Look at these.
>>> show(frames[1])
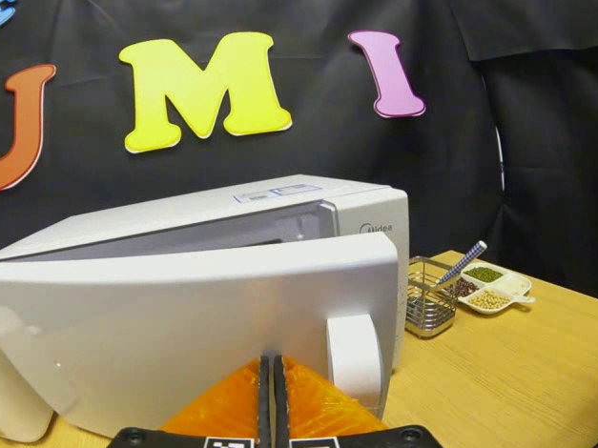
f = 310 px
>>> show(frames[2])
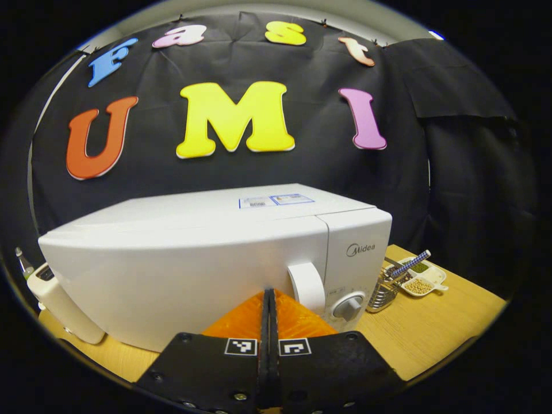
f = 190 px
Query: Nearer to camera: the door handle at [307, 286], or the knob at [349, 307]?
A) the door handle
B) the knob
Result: A)
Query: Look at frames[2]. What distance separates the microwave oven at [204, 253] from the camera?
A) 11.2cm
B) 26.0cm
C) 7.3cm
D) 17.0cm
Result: A)
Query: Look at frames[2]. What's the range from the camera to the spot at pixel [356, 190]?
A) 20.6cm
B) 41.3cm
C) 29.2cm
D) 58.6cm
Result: D)
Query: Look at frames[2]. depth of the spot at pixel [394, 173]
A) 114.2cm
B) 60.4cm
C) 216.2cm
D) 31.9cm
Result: B)
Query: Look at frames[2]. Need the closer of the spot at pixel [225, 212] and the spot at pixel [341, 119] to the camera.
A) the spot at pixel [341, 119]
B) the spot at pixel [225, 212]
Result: B)
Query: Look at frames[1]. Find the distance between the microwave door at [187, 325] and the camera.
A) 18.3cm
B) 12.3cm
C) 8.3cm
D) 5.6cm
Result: B)
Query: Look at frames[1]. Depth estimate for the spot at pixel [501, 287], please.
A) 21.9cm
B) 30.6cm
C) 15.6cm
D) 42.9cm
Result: D)
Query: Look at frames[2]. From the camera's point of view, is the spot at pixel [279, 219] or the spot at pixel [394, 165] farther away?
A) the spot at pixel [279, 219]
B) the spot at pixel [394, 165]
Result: B)
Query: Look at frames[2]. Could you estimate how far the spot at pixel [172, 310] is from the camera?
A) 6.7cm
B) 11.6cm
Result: B)
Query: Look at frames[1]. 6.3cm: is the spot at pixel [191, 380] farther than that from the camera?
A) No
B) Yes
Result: B)
